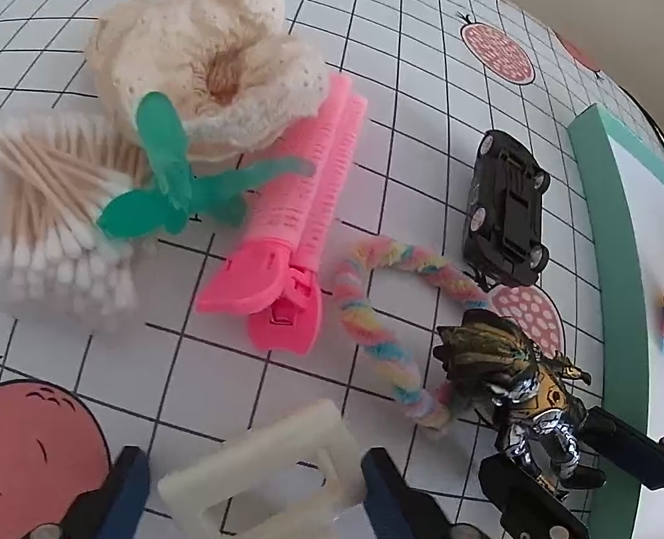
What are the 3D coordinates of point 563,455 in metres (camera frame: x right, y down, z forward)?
(0.092, 0.064, 0.128)

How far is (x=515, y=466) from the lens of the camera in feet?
0.399

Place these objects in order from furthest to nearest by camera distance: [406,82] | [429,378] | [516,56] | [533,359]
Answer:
[516,56], [406,82], [429,378], [533,359]

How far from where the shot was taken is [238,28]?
0.128m

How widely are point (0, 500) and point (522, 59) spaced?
0.388m

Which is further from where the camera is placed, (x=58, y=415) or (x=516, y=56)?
(x=516, y=56)

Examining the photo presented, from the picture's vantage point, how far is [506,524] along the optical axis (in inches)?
4.41

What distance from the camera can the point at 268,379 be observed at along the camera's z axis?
0.127 metres

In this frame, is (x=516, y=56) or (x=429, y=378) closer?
(x=429, y=378)

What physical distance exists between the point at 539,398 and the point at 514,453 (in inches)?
0.82

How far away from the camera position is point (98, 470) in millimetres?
100

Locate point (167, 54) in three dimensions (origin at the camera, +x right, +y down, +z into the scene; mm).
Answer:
(-47, -72, 111)

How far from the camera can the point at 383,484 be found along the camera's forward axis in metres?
0.089

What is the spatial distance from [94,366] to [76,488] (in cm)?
4.1

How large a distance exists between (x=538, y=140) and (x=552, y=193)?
3.8 cm

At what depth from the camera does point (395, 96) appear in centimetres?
19.1

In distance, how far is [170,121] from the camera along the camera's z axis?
8.2 cm
